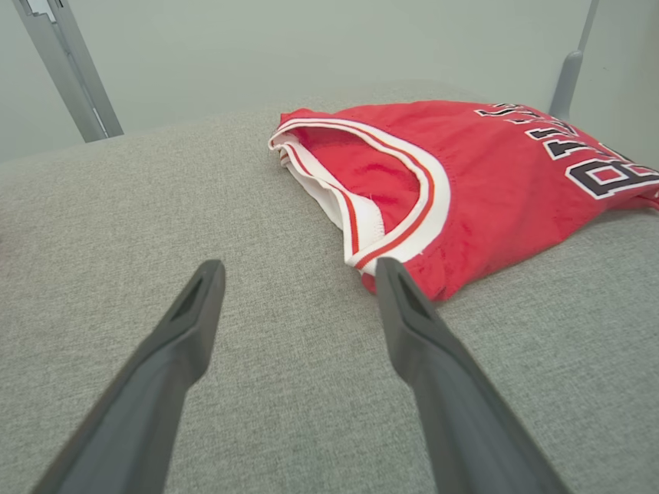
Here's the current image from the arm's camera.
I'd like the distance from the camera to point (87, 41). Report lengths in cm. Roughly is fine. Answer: 53 centimetres
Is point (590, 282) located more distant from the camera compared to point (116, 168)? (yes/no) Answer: no
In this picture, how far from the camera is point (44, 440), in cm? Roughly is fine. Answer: 15 centimetres
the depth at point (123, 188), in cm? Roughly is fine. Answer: 28 centimetres
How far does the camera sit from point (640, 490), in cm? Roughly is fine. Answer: 14 centimetres
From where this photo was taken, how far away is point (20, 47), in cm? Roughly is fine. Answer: 50 centimetres
